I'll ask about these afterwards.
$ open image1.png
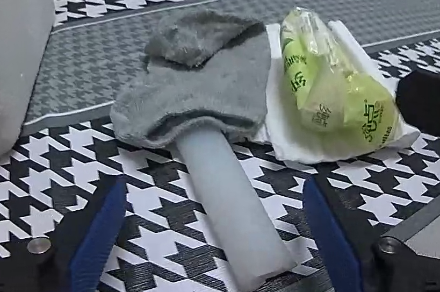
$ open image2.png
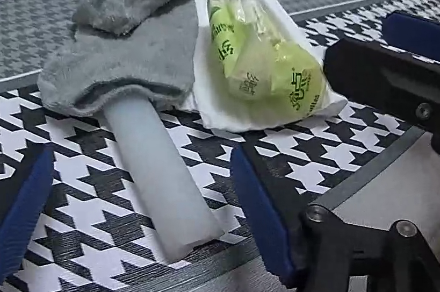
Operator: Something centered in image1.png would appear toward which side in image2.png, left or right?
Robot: left
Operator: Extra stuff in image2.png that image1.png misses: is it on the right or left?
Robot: right
